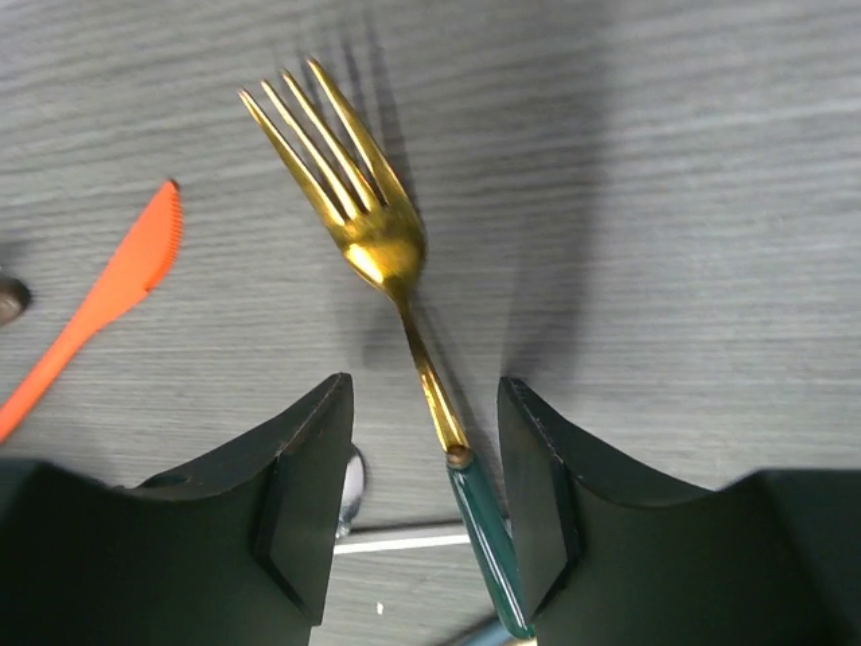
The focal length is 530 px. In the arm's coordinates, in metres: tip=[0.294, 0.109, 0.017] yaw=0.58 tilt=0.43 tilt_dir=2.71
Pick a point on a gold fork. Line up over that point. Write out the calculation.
Gold fork: at (371, 222)
Going straight down, the gripper lands at: (424, 381)
Offset right in the picture: about -0.014 m
Offset up in the picture: about 0.046 m
Picture right, in the arm's axes = (cos(yaw), sin(yaw)) = (cos(0.58), sin(0.58)) = (0.836, 0.548)
Picture up, in the arm's axes = (-sin(yaw), cos(yaw)) = (-0.548, 0.836)
Move = offset right * picture right + offset up * picture up = -0.014 * (0.836, 0.548) + 0.046 * (-0.548, 0.836) = (-0.037, 0.031) m
Target = tip + move = (0.294, 0.109) + (-0.037, 0.031) = (0.257, 0.140) m
Length of the move = sqrt((-0.037)^2 + 0.031^2) = 0.048 m
Lined up to begin with (within 0.02 m)? 0.048 >= 0.02, so no
